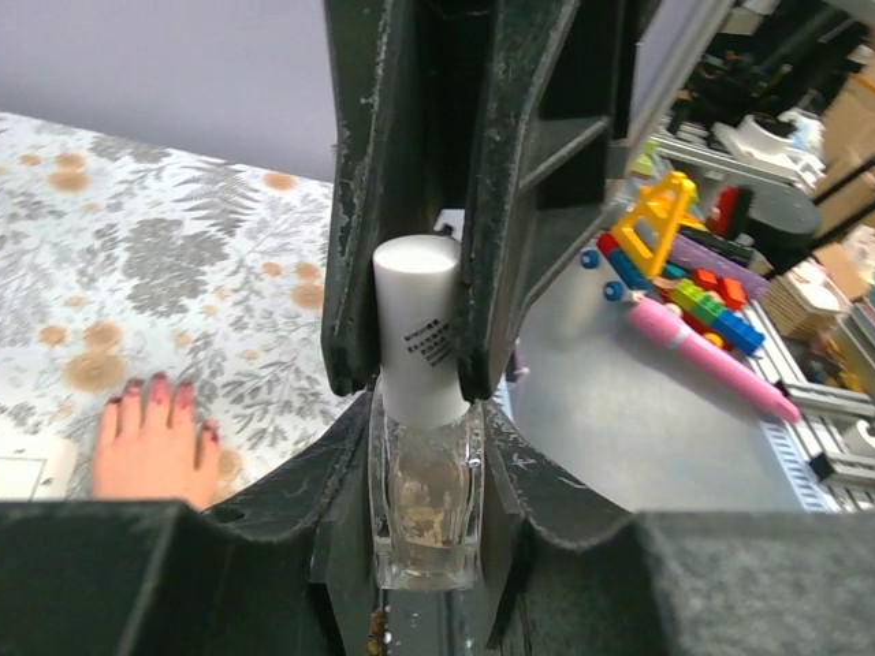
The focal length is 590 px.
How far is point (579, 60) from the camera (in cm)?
13.0
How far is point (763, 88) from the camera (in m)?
1.243
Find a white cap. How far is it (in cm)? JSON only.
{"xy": [417, 258], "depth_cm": 9.4}
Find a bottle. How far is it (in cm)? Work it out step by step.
Pixel: (425, 429)
Edge pixels: (426, 235), (426, 589)
Apparent size = 589 - 235 = 354 px
Actual size: about 6.6 cm
Depth = focal length * actual size / apparent size = 590 * 6.6 / 354 = 11.0 cm
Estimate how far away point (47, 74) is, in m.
0.705
